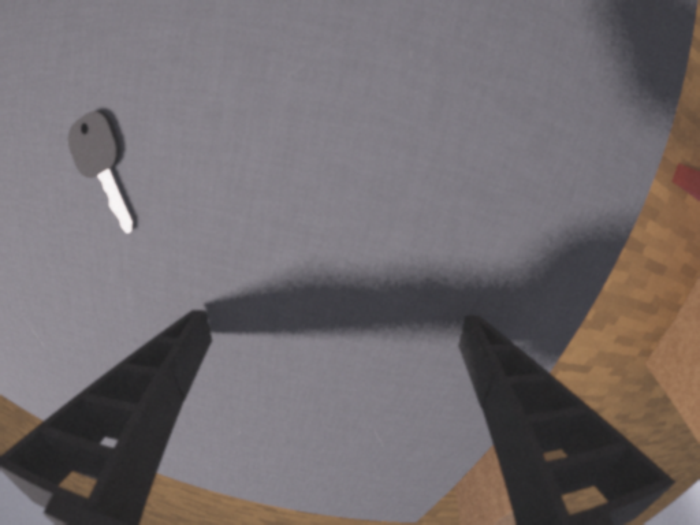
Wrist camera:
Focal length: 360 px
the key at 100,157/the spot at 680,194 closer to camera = key at 100,157
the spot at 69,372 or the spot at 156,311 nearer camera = spot at 156,311
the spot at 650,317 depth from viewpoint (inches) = 37.0
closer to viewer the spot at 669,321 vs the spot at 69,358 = spot at 69,358
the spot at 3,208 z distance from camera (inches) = 4.1
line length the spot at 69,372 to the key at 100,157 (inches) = 5.3
